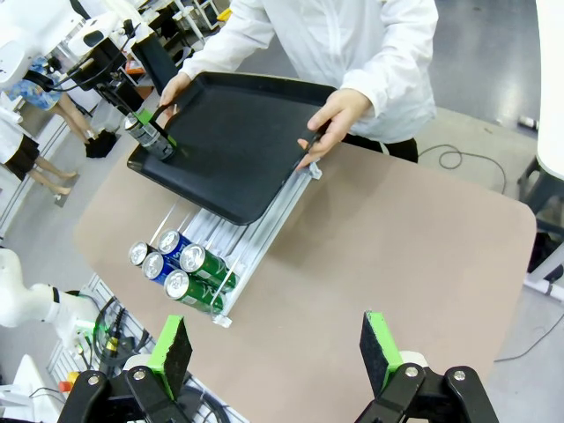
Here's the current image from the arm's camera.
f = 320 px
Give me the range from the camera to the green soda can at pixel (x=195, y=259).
52.3cm or so.
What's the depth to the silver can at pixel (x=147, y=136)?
About 54.6cm.
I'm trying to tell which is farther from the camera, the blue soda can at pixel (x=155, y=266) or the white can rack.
That's the white can rack.
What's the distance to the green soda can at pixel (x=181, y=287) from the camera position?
Approximately 50.8cm.
